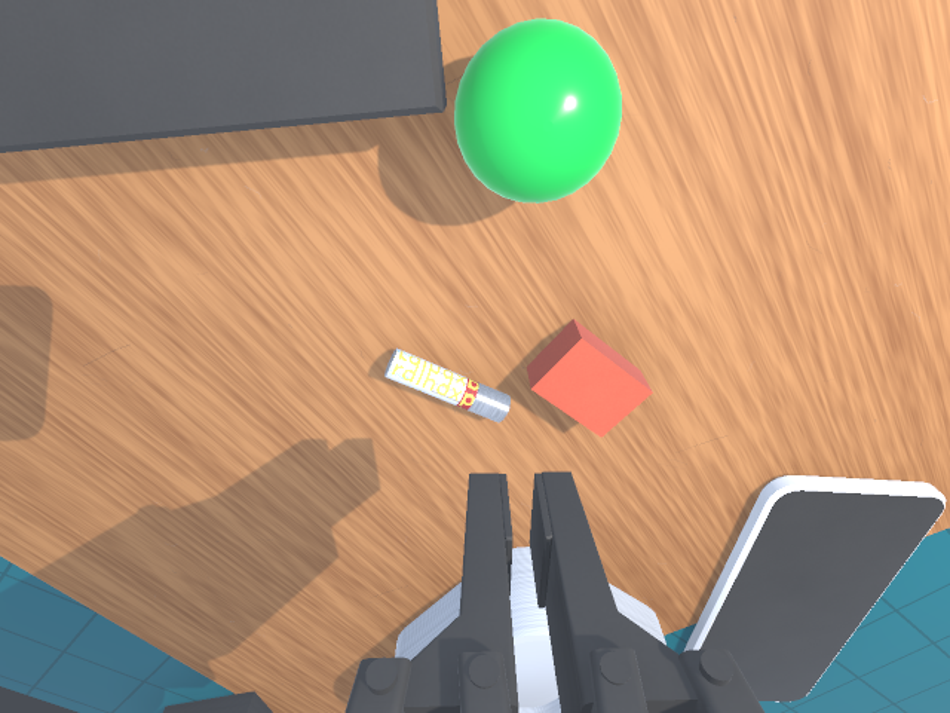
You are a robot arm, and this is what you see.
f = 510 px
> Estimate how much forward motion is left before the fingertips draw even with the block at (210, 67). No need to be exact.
44 mm
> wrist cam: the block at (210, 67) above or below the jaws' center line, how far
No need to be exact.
up by 88 mm
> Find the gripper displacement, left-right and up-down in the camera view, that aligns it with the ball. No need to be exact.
right by 4 mm / up by 81 mm
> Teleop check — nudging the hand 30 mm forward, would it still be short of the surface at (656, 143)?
yes
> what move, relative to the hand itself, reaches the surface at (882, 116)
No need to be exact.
right by 105 mm / up by 75 mm / forward by 72 mm
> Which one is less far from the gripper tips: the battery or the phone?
the battery
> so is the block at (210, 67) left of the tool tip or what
yes
